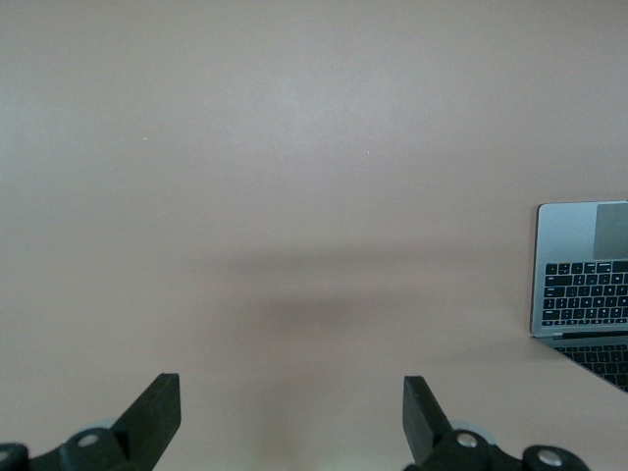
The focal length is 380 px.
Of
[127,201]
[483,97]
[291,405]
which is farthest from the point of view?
[291,405]

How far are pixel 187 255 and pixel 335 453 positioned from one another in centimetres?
41.4

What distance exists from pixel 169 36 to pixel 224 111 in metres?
0.125

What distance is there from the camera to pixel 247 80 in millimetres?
538

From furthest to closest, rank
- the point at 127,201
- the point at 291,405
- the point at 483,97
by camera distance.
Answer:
1. the point at 291,405
2. the point at 127,201
3. the point at 483,97

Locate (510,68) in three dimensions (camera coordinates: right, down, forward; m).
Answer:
(0.271, -0.240, 0.528)

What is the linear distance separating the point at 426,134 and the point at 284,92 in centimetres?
21.3

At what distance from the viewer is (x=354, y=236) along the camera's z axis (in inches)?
22.65

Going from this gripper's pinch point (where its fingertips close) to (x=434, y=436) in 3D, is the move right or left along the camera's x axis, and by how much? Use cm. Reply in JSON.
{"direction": "right", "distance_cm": 4.6}

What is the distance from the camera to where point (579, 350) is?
56.8cm

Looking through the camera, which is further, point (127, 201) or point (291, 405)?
point (291, 405)

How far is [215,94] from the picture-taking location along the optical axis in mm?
542

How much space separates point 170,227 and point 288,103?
0.841 ft

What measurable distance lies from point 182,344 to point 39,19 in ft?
1.686

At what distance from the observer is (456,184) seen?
55.8 centimetres

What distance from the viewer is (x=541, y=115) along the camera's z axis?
538 millimetres

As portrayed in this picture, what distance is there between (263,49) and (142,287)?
40.2cm

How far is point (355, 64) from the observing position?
1.741 ft

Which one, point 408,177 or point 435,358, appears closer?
point 408,177

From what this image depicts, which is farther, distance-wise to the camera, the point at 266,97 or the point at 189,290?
the point at 189,290

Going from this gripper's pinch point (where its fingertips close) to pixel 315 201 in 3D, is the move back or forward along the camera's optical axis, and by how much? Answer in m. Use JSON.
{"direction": "forward", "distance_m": 0.402}

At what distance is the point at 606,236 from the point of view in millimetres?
564

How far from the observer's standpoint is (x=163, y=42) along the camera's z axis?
53.0 cm

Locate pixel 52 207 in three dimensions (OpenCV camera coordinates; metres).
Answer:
(-0.404, -0.049, 0.576)

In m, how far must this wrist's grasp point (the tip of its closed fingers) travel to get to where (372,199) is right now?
0.428

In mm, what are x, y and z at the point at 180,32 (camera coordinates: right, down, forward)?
(-192, -290, 527)

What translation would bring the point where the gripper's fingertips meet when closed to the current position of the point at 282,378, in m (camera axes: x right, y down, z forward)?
(-0.047, 0.164, 0.455)
